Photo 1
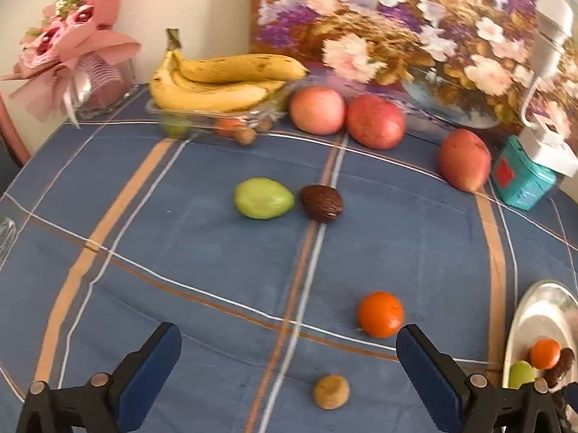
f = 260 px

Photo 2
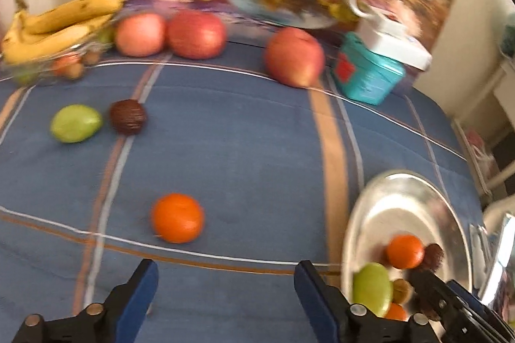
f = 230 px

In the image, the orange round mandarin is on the left.
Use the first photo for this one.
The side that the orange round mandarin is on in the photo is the right.
